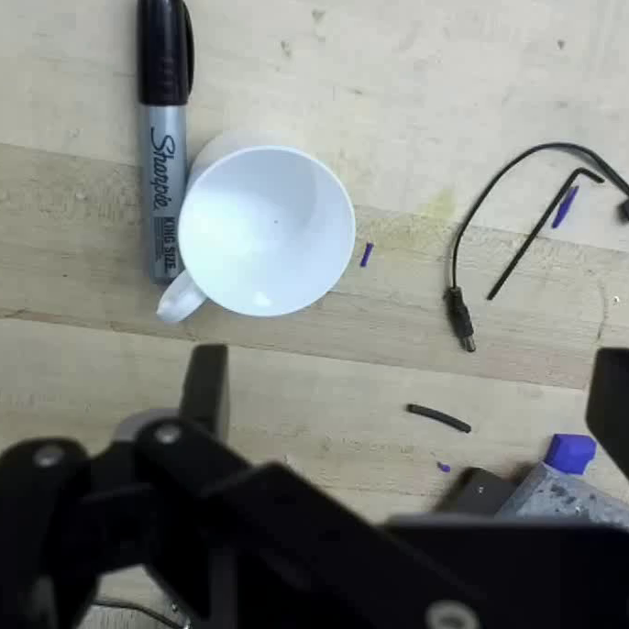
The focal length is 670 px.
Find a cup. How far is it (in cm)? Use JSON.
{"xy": [267, 215], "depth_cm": 34.1}
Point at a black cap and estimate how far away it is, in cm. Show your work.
Pixel: (165, 22)
Edges: (137, 45), (193, 45)
Size in the image = 193 − 137 = 56 px
Real size ≈ 2.4 cm
Depth = focal length × real size ÷ size in the image = 670 × 2.4 ÷ 56 = 28.7 cm
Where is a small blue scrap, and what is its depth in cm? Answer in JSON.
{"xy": [572, 446], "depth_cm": 43.7}
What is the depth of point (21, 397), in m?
0.377
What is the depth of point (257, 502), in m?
0.090
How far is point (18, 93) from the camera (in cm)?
31.6
